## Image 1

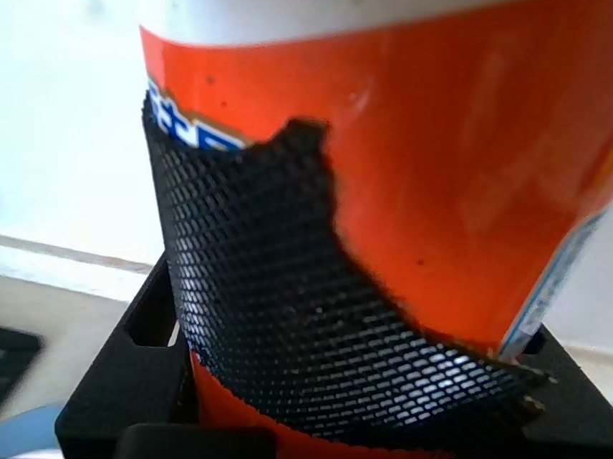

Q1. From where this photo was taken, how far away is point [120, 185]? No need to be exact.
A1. 32 cm

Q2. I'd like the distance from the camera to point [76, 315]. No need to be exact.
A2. 37 cm

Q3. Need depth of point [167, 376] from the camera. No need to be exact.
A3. 8 cm

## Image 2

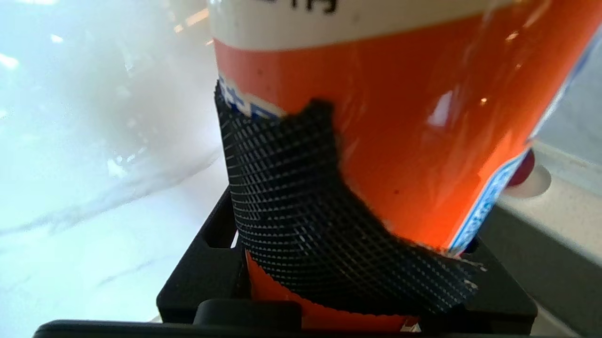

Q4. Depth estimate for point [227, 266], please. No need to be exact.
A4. 8 cm

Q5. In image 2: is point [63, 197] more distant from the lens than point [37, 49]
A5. yes

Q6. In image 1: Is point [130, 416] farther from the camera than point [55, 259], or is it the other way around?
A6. point [55, 259]

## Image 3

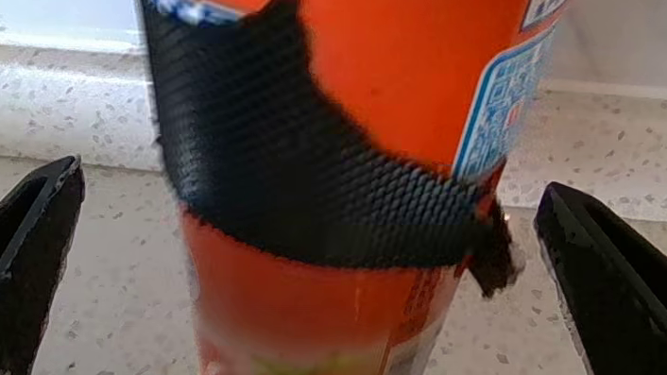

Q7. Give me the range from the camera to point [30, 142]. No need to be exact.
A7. 22 cm

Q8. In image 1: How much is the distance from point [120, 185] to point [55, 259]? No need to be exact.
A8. 11 cm

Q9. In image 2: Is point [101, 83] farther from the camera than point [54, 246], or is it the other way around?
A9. point [54, 246]

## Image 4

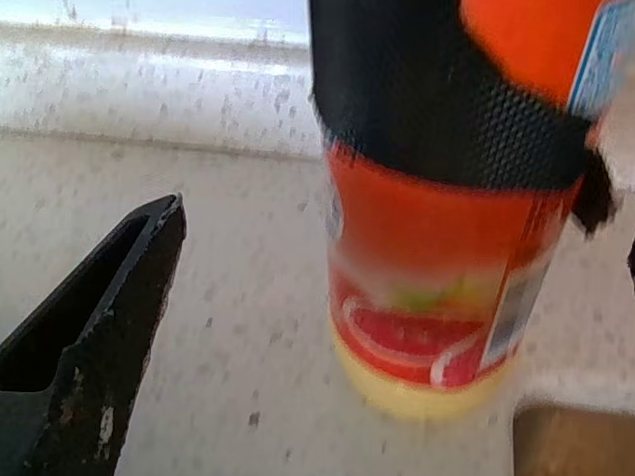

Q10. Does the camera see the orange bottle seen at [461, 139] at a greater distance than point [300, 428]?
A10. no

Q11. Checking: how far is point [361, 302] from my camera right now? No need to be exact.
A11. 13 cm

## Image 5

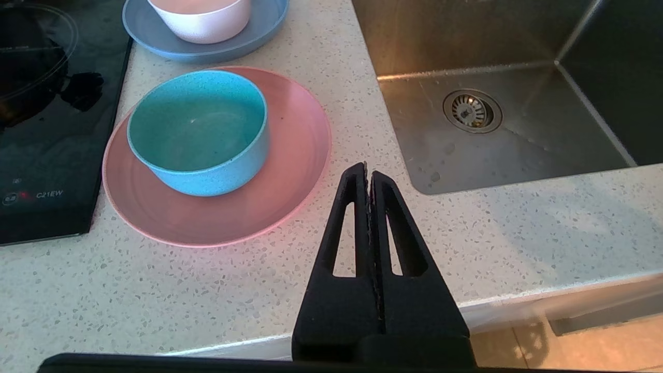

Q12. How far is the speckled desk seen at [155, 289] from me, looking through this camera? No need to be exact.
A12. 25 cm

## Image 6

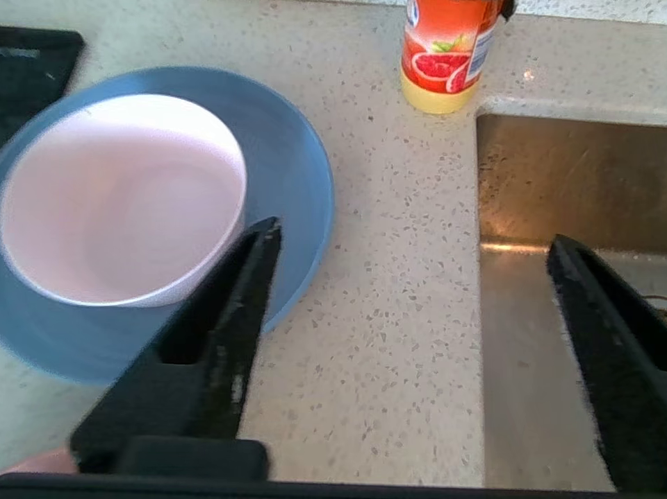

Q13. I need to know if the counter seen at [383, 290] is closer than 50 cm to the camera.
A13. yes

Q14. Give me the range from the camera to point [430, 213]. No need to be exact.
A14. 26 cm

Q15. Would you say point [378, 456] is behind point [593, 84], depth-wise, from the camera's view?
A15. no

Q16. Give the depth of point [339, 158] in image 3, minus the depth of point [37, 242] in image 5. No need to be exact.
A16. -19 cm

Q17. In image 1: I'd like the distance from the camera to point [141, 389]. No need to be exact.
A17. 8 cm

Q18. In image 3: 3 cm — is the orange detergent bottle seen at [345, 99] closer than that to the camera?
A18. no

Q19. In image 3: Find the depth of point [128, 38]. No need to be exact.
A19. 20 cm

